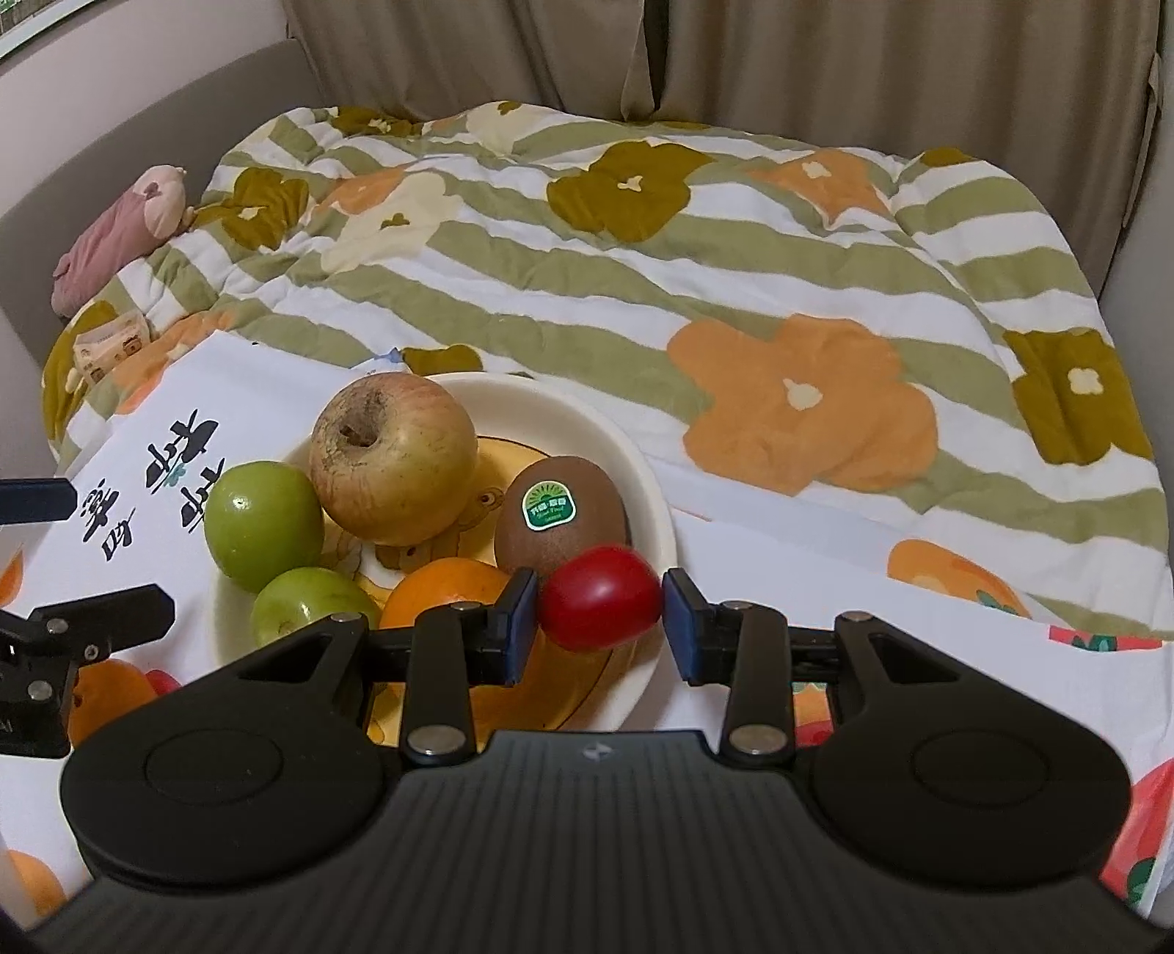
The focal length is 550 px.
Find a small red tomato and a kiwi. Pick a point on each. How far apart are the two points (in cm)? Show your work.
Small red tomato: pixel (599, 599), depth: about 12.9 cm
Kiwi: pixel (561, 511), depth: about 18.7 cm
Difference in the image plane: about 1.9 cm
Depth difference = 18.7 - 12.9 = 5.8 cm
Distance = sqrt(difference in the image plane^2 + depth difference^2) = sqrt(1.9^2 + 5.8^2) = 6.1 cm
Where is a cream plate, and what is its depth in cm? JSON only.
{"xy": [646, 485], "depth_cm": 20.1}
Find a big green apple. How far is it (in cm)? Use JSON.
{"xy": [263, 525], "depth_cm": 17.7}
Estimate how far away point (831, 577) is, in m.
0.207
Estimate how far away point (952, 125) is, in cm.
75.9
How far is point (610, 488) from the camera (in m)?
0.201
